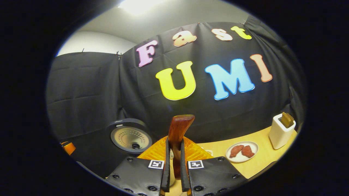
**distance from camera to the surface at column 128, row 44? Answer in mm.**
1871 mm

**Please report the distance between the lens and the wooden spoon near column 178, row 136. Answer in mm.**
108 mm

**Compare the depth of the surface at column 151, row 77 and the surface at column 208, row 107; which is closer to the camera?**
The surface at column 208, row 107

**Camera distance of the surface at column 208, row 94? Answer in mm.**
644 mm

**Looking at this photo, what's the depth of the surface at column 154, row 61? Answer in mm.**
783 mm

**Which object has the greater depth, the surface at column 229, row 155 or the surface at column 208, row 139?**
The surface at column 208, row 139

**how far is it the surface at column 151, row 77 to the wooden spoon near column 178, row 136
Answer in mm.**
769 mm

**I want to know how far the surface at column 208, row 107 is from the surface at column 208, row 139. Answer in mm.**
330 mm

